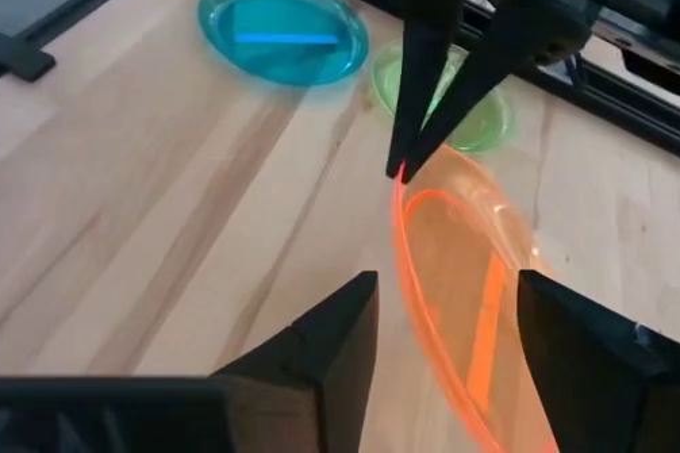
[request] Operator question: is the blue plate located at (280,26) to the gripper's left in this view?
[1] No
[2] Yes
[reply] [2] Yes
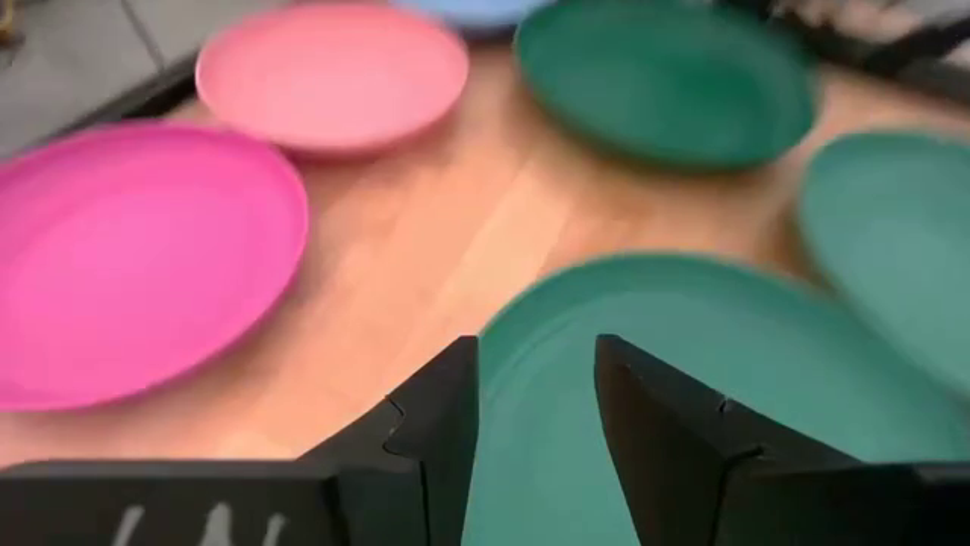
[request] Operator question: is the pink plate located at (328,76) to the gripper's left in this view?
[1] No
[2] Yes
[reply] [2] Yes
